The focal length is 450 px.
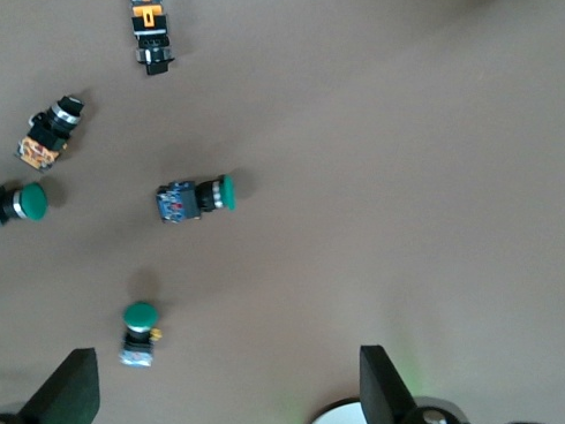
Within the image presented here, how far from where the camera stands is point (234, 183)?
0.49m

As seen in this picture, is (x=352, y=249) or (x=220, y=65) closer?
(x=220, y=65)

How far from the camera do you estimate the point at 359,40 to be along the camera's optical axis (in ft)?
1.45

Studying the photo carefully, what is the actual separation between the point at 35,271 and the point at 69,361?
1.383 feet

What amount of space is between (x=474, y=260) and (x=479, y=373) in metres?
0.20

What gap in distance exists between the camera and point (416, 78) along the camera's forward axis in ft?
1.53

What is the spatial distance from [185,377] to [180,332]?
7.7 cm

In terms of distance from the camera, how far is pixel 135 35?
0.38m

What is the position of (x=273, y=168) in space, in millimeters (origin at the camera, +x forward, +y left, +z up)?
(488, 10, 47)

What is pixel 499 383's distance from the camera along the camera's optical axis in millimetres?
697

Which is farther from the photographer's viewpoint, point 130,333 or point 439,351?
point 439,351

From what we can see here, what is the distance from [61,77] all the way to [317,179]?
0.926ft

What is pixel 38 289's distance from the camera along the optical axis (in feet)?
1.67

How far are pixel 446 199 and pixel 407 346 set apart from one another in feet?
0.73

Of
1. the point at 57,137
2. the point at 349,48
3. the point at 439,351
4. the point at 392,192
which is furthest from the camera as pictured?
the point at 439,351

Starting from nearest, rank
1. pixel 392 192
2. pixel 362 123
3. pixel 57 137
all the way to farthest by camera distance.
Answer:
pixel 57 137
pixel 362 123
pixel 392 192

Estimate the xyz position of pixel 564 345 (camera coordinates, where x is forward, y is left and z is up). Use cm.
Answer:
(68.0, -41.2, -19.4)

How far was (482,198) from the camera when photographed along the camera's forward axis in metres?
0.55

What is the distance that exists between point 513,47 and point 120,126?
416 millimetres

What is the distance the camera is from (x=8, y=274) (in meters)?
0.49

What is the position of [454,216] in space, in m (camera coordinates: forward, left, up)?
(0.551, -0.208, -0.004)

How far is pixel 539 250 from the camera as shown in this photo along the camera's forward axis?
595 millimetres

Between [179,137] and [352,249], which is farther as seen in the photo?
[352,249]
